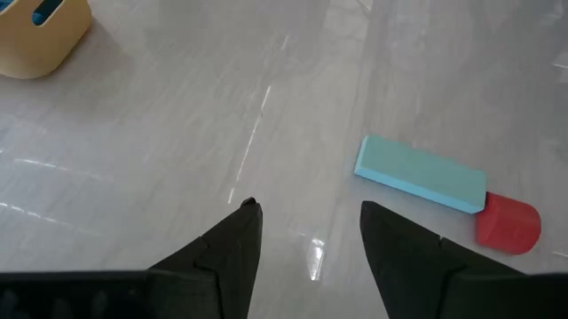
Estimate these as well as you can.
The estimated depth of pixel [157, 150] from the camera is 20.9 cm.
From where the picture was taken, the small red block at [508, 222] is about 18.8 cm away.
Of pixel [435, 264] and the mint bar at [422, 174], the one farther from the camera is the mint bar at [422, 174].
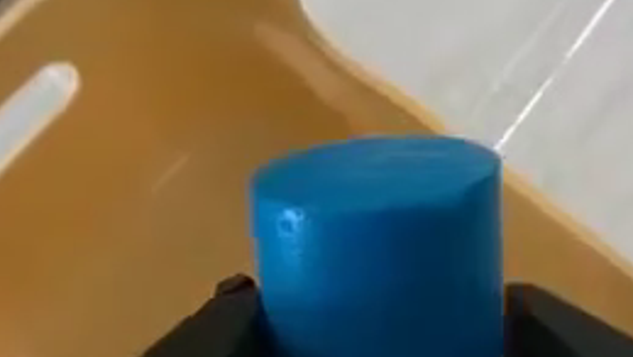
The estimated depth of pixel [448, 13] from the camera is 18.8 cm.
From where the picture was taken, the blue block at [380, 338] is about 8.4 cm away.
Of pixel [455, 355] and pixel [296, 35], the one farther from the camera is pixel [296, 35].
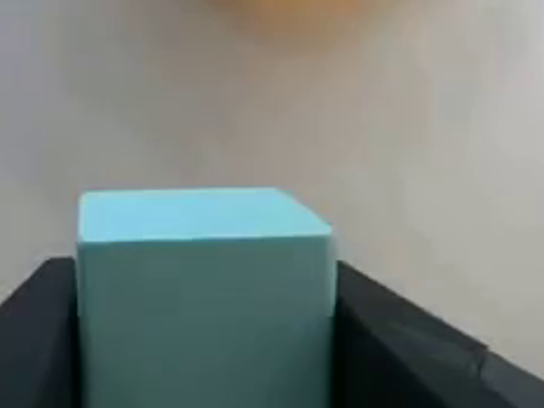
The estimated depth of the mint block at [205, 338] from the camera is 8.4 cm.
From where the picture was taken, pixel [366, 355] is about 8.4 cm away.
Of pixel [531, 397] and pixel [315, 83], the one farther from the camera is pixel [315, 83].
